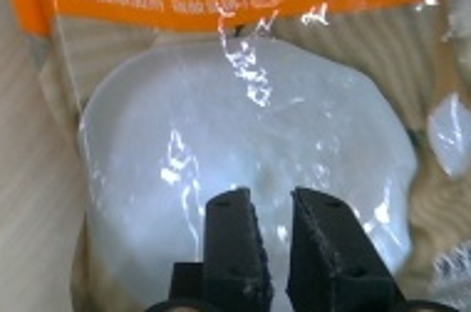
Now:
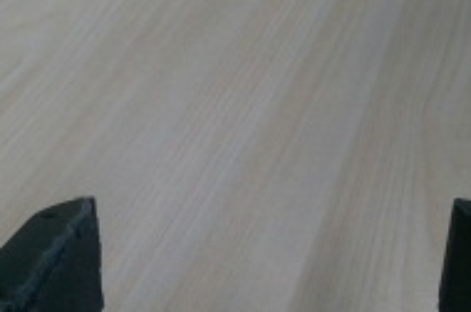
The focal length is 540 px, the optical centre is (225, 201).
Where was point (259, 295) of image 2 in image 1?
out of view
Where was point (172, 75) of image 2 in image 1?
out of view
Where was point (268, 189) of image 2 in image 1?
out of view
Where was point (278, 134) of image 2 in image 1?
out of view
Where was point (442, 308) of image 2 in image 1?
on the gripper
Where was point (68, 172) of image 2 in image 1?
out of view
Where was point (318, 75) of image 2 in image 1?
out of view
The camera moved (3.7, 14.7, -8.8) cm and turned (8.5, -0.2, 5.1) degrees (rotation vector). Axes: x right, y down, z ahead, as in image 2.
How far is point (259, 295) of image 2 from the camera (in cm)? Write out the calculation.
In image 1: out of view, so can't triangulate
Depth by eye ≈ 15.0 cm
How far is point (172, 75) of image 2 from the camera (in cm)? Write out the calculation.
In image 1: out of view, so can't triangulate
Depth by eye ≈ 20.0 cm
